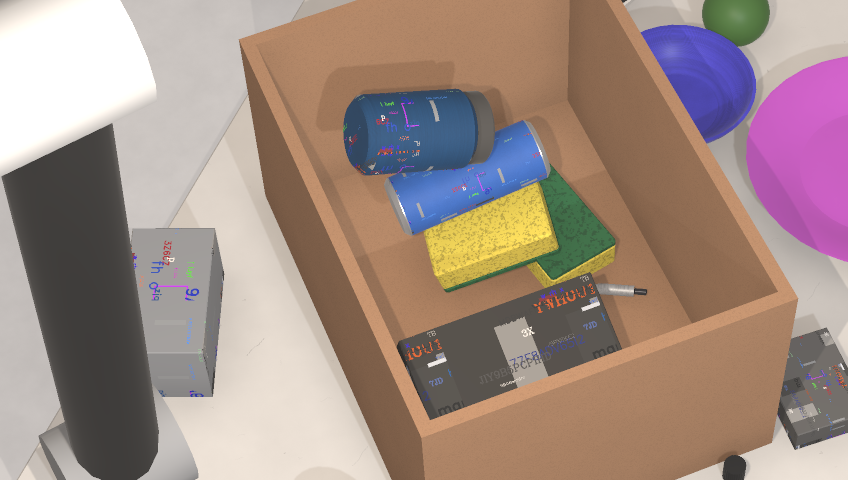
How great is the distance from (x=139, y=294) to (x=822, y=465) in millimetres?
578

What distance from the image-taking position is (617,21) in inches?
71.16

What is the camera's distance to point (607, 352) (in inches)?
70.79

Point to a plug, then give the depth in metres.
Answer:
(619, 290), 1.906 metres

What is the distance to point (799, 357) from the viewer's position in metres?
1.846

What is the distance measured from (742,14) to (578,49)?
0.571 ft

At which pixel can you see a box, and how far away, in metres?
(179, 306), 1.843 metres

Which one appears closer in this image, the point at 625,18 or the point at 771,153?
the point at 625,18

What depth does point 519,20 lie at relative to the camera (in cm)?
191.4

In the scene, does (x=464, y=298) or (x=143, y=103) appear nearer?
(x=143, y=103)

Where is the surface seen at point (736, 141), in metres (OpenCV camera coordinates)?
(0.281, -0.088, 2.004)

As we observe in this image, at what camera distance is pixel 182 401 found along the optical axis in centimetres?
187.5

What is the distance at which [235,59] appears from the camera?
9.699 feet

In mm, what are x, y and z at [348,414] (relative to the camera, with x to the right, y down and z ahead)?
(-63, 146, 1862)

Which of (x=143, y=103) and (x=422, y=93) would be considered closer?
(x=143, y=103)

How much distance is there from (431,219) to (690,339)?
1.027 ft

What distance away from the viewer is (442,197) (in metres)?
1.860

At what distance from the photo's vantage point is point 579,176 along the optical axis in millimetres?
1986

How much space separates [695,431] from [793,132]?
0.361m
